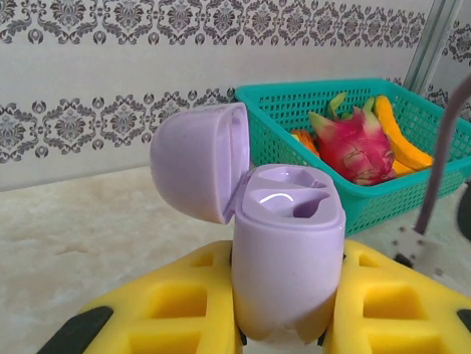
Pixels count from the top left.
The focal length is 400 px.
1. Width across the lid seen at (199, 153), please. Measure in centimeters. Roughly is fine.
Width-wise, the lid seen at (199, 153) comes in at 2 centimeters.
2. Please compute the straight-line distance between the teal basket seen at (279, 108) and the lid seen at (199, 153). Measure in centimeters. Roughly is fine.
The lid seen at (199, 153) lies at a distance from the teal basket seen at (279, 108) of about 53 centimeters.
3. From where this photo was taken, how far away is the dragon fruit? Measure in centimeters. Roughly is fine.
The dragon fruit has a depth from the camera of 53 centimeters.
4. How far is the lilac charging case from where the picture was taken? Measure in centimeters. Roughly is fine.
The camera is separated from the lilac charging case by 8 centimeters.
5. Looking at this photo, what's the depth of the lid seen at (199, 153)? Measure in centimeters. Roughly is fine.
The depth of the lid seen at (199, 153) is 8 centimeters.
